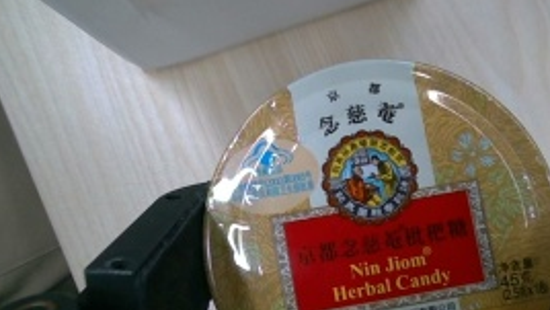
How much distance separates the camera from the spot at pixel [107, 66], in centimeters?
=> It's roughly 23.4 cm from the lens.
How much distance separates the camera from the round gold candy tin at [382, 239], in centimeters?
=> It's roughly 7.9 cm from the lens.
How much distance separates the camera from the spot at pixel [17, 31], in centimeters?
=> It's roughly 23.9 cm from the lens.
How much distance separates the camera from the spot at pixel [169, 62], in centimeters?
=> It's roughly 22.2 cm from the lens.
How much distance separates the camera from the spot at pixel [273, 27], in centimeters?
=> It's roughly 21.7 cm from the lens.
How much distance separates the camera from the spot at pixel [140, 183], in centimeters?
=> It's roughly 22.7 cm from the lens.
